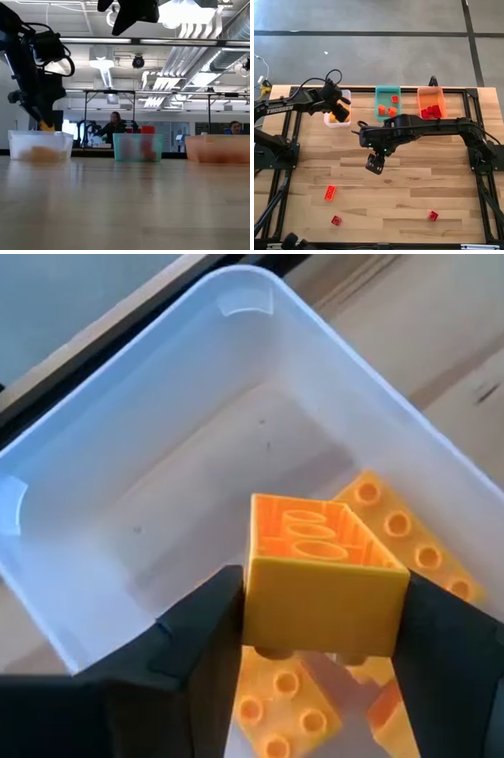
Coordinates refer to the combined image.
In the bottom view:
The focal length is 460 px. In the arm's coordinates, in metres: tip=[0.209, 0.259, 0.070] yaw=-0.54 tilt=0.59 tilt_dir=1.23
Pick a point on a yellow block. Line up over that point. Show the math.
Yellow block: pixel (325, 579)
Spot straight below the gripper: (317, 589)
Error right in the picture ≈ 0.002 m
Error up in the picture ≈ 0.000 m
Picture right, in the arm's axes = (cos(yaw), sin(yaw)) = (cos(-0.54), sin(-0.54)) = (0.858, -0.514)
Picture up, in the arm's axes = (-sin(yaw), cos(yaw)) = (0.514, 0.858)
Move = error right · picture right + error up · picture up = 0.002 · (0.858, -0.514) + 0.000 · (0.514, 0.858) = (0.002, -0.001) m
New position = tip + move = (0.209, 0.259) + (0.002, -0.001) = (0.211, 0.258) m
Distance to move = √(0.002² + (-0.001)²) = 0.002 m
Already lined up (within 0.02 m)? 0.002 < 0.02, so yes
